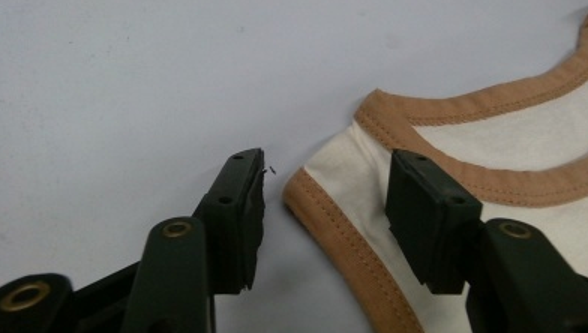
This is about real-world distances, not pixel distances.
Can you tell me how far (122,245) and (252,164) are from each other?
0.054 metres

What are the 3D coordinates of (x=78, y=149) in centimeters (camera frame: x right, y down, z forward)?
(-7.8, -0.6, 11.9)

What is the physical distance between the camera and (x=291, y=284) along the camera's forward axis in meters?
0.099

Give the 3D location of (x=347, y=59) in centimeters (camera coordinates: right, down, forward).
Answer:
(2.2, -4.4, 13.3)

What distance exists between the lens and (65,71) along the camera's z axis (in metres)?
0.133

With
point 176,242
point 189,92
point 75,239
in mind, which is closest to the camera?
point 176,242

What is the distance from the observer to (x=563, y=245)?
102 millimetres

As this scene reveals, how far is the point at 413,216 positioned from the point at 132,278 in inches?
2.57

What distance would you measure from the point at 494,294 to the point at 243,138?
8.9cm

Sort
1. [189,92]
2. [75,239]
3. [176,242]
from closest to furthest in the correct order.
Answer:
[176,242], [75,239], [189,92]

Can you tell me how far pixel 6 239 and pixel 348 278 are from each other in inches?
4.34

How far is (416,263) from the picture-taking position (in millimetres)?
80

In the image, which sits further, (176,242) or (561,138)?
(561,138)

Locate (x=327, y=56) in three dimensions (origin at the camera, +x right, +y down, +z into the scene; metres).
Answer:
(0.014, -0.045, 0.134)

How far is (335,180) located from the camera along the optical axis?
0.366 ft

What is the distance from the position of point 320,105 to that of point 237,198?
0.213 feet

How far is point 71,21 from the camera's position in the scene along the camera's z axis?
14.4 cm

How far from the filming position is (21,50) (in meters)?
0.138

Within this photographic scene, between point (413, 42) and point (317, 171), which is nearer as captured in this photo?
point (317, 171)

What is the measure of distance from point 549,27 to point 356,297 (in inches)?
5.59

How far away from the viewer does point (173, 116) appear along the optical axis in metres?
0.124

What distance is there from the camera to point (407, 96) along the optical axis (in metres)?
0.124

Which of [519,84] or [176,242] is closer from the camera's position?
[176,242]
